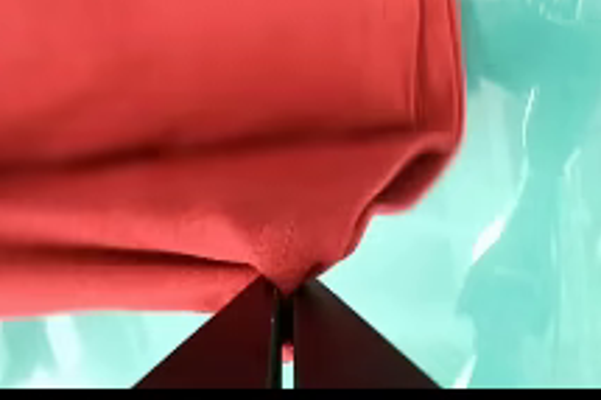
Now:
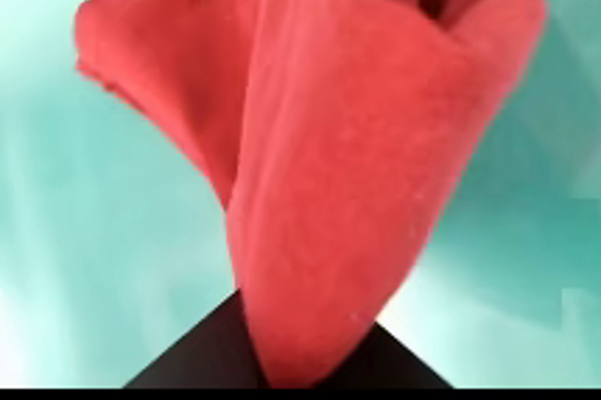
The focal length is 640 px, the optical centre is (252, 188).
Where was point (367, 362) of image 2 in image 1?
on the gripper
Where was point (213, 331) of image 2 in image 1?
on the gripper
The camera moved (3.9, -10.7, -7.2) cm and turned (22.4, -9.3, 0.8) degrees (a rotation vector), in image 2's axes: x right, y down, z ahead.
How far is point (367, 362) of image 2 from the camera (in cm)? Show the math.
Same point in image 1: it moves with the camera, so can't triangulate
Depth ≈ 11.1 cm
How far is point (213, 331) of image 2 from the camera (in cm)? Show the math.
Same point in image 1: it moves with the camera, so can't triangulate
Depth ≈ 12.7 cm
